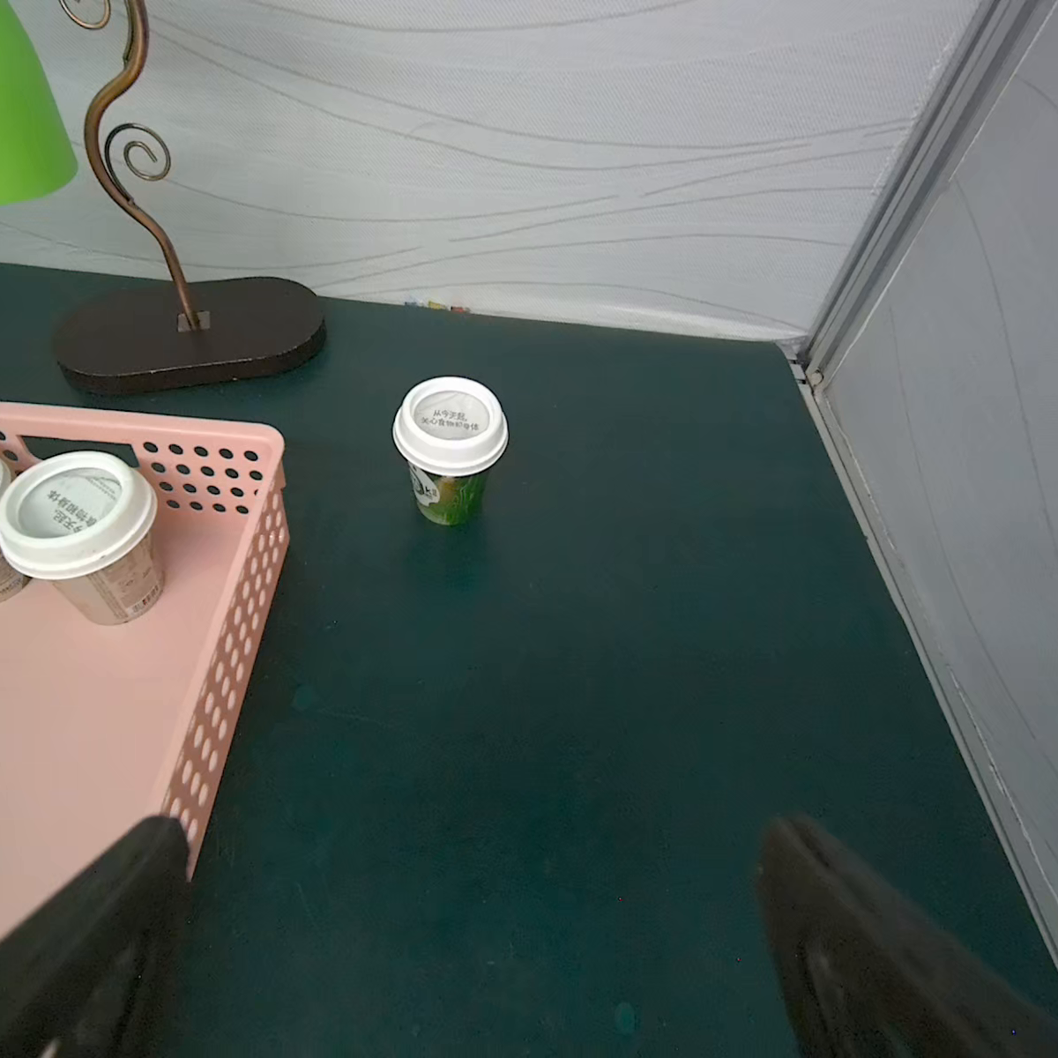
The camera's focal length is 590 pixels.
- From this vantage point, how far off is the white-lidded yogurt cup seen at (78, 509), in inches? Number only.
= 12.4
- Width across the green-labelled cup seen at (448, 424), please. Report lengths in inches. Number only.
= 2.5
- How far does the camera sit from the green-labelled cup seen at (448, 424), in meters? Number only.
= 0.378
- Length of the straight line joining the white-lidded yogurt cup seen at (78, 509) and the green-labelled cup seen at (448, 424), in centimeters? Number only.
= 21.2
